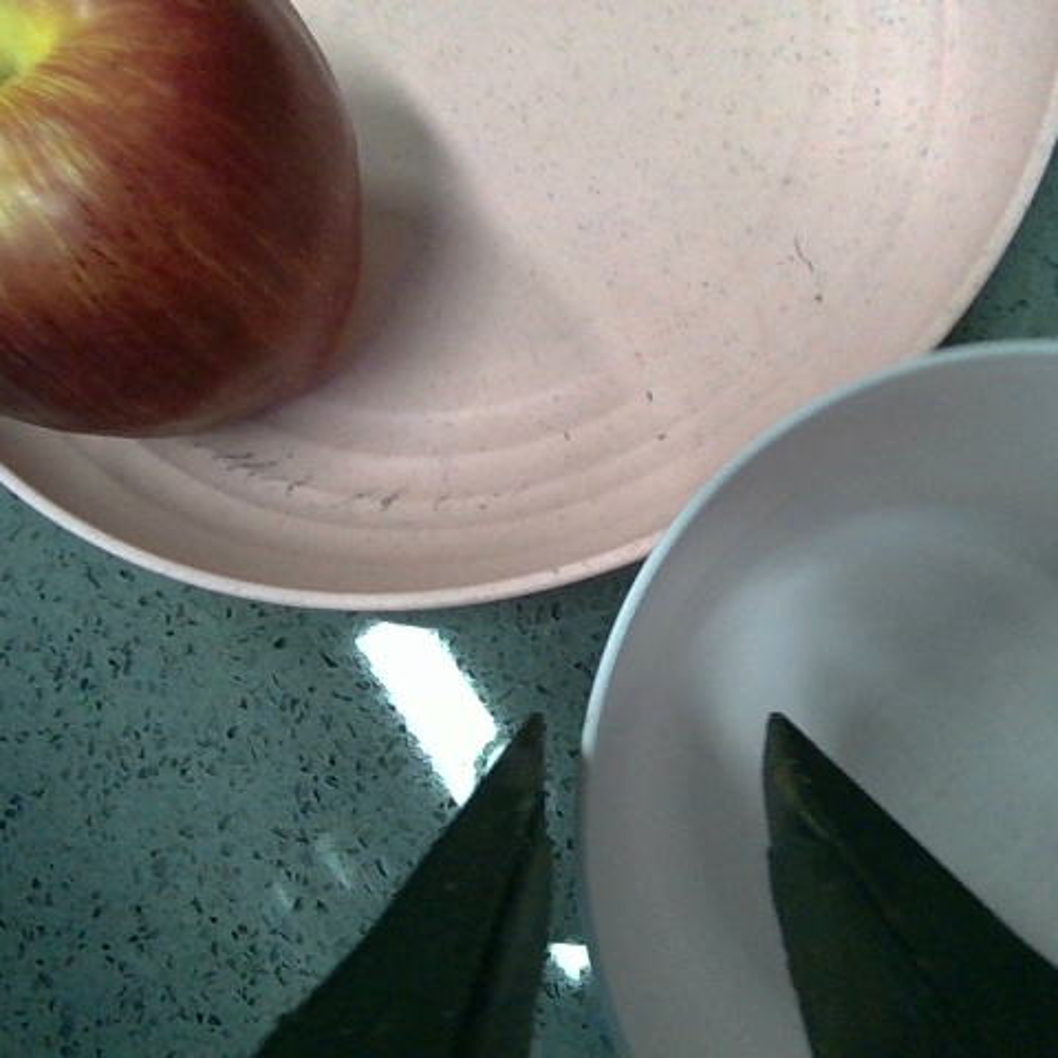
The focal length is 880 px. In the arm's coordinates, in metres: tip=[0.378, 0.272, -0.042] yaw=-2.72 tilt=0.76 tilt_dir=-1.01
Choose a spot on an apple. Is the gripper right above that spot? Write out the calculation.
Apple: at (111, 208)
Spot straight below the gripper: (635, 736)
Gap right in the picture ≈ -0.061 m
Gap up in the picture ≈ 0.059 m
Picture right, in the arm's axes = (cos(yaw), sin(yaw)) = (cos(-2.72), sin(-2.72)) = (-0.912, -0.409)
Picture up, in the arm's axes = (-sin(yaw), cos(yaw)) = (0.409, -0.912)
Move = gap right × picture right + gap up × picture up = -0.061 × (-0.912, -0.409) + 0.059 × (0.409, -0.912) = (0.080, -0.029) m
New position = tip + move = (0.378, 0.272) + (0.080, -0.029) = (0.458, 0.243) m
Distance to move = √(0.080² + (-0.029)²) = 0.085 m
Lined up (within 0.02 m)? 0.085 ≥ 0.02, so no
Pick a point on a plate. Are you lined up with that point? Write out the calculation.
Plate: at (660, 221)
Spot straight below the gripper: (635, 736)
Gap right in the picture ≈ 0.003 m
Gap up in the picture ≈ 0.096 m
Picture right, in the arm's axes = (cos(yaw), sin(yaw)) = (cos(-2.72), sin(-2.72)) = (-0.912, -0.409)
Picture up, in the arm's axes = (-sin(yaw), cos(yaw)) = (0.409, -0.912)
Move = gap right × picture right + gap up × picture up = 0.003 × (-0.912, -0.409) + 0.096 × (0.409, -0.912) = (0.037, -0.089) m
New position = tip + move = (0.378, 0.272) + (0.037, -0.089) = (0.415, 0.183) m
Distance to move = √(0.037² + (-0.089)²) = 0.096 m
Lined up (within 0.02 m)? 0.096 ≥ 0.02, so no
